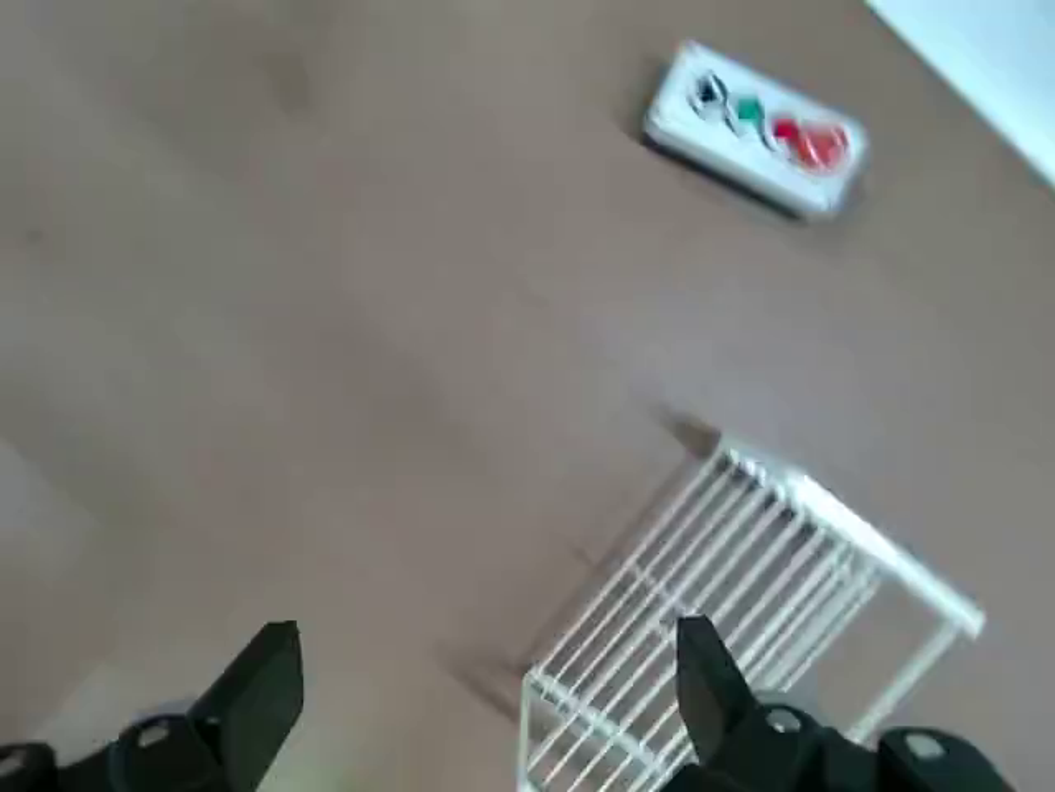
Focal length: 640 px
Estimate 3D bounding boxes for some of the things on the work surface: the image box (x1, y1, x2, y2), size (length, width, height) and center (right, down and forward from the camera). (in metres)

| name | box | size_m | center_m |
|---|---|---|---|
| white rectangular box | [645, 41, 869, 218] | [0.177, 0.083, 0.083] | [0.193, -0.221, 0.550] |

